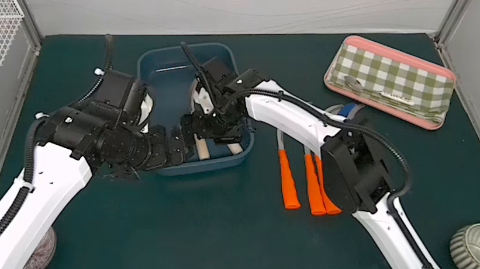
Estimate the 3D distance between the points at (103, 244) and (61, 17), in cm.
66.0
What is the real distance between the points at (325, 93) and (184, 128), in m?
0.419
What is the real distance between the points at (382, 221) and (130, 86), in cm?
42.6
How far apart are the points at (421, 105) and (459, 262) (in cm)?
39.2
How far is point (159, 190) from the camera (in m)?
0.937
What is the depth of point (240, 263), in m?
0.839
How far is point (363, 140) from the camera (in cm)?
62.9
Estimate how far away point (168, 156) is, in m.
0.676
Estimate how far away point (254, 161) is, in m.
0.976
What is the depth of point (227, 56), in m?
1.107
